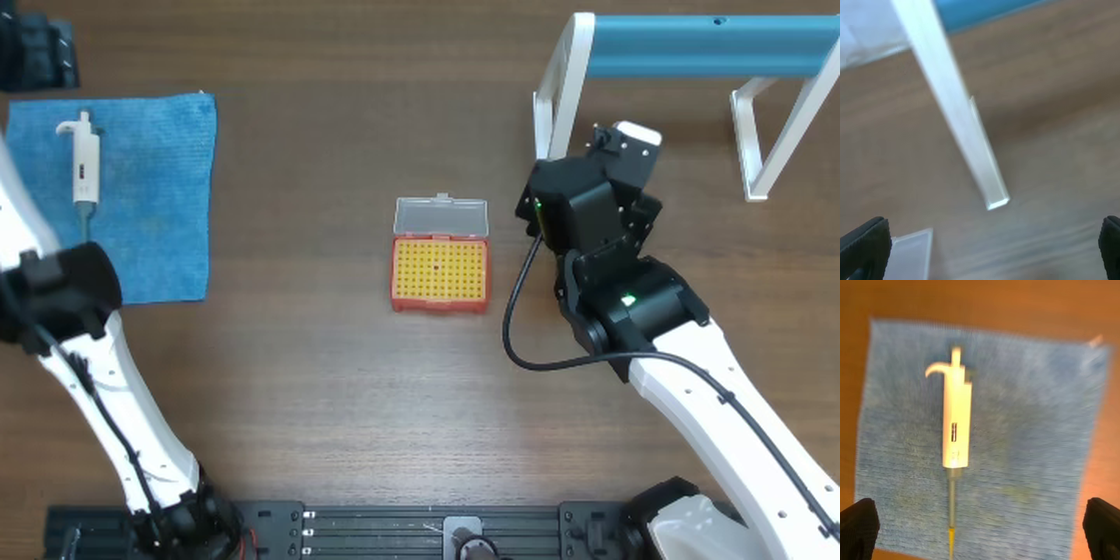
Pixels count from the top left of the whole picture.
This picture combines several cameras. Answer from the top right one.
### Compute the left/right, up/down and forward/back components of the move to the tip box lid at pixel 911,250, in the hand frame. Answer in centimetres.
The tip box lid at pixel 911,250 is 10.2 cm left, 18.8 cm down and 13.3 cm forward.

